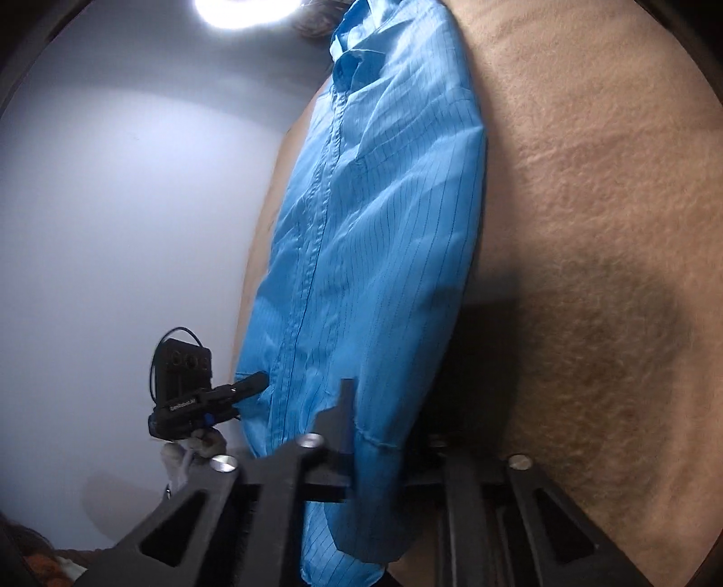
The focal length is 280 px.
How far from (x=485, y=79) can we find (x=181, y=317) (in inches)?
23.52

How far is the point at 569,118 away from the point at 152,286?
638mm

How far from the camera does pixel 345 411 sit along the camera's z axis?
92 millimetres

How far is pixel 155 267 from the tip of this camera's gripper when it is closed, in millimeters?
548

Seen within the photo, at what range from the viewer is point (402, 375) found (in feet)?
0.27

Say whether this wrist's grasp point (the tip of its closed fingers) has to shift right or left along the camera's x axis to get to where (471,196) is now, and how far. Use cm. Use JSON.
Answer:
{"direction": "right", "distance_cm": 3.5}

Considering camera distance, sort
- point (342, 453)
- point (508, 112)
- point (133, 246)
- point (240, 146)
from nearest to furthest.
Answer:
point (342, 453)
point (508, 112)
point (133, 246)
point (240, 146)

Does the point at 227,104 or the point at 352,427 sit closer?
the point at 352,427

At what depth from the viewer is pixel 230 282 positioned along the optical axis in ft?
1.78

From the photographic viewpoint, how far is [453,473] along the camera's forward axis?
0.06 meters

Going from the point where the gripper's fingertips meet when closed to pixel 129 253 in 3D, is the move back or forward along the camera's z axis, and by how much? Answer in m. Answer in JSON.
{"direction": "forward", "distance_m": 0.285}

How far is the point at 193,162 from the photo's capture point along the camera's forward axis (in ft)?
1.61

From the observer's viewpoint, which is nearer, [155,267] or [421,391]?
[421,391]

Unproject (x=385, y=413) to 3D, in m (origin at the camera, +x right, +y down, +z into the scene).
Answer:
(0.006, 0.034, 0.082)

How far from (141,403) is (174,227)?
0.37m

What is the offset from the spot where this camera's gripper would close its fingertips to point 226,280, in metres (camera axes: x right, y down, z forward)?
(-0.298, -0.087, 0.410)

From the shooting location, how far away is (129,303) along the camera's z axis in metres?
0.41

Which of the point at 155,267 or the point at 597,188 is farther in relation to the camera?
the point at 155,267

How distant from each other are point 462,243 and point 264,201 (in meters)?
0.61

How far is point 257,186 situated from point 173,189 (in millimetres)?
201

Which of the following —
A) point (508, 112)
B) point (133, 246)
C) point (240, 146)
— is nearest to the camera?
point (508, 112)

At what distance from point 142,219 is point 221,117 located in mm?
328

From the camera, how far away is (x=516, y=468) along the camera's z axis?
5.9 centimetres

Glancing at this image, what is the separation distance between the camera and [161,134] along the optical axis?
0.44 m

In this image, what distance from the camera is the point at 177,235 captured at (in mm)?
477

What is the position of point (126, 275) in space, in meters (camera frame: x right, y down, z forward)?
(-0.484, -0.058, 0.410)

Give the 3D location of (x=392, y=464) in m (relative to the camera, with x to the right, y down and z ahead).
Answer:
(0.008, 0.051, 0.080)
